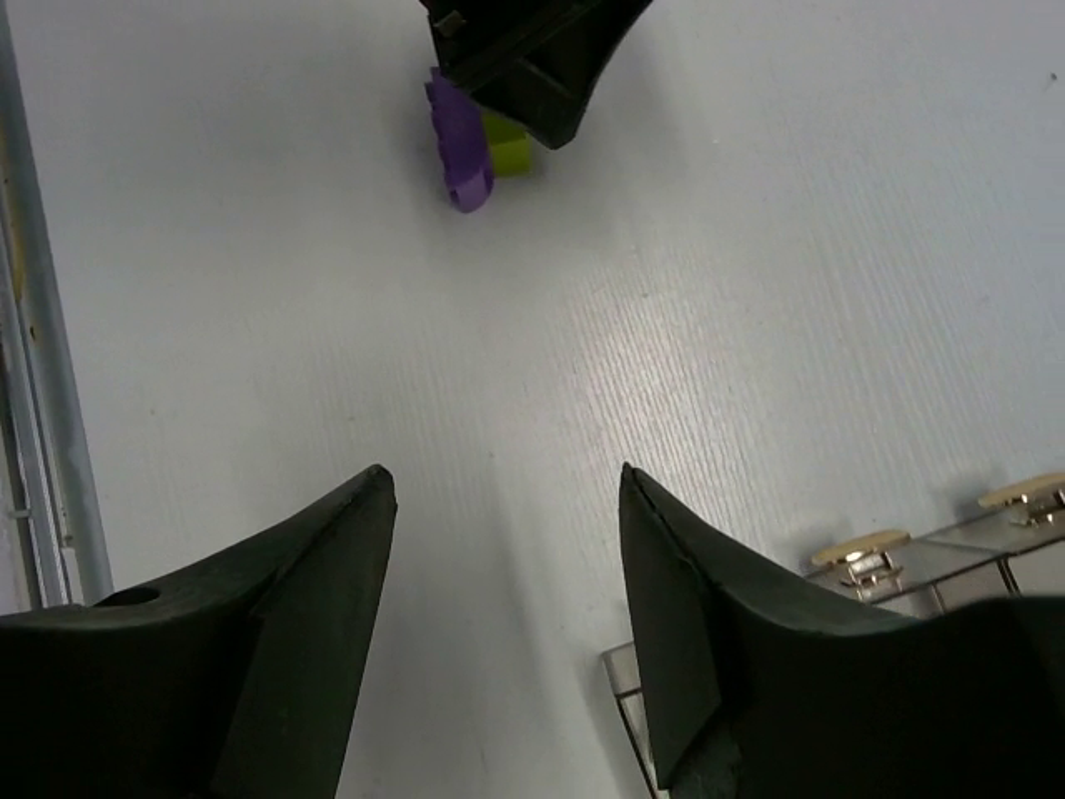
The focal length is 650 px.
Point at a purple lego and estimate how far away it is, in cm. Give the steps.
Pixel: (456, 115)
Opposite edges: (438, 143), (485, 133)
Span in pixels = sqrt((485 - 438)**2 + (143 - 133)**2) = 48 px
Real span ~ 2.3 cm
Depth = focal length * real span / span in pixels = 650 * 2.3 / 48 = 31.1 cm
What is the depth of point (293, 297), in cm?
33.4
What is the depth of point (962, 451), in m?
0.313
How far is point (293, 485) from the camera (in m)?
0.322
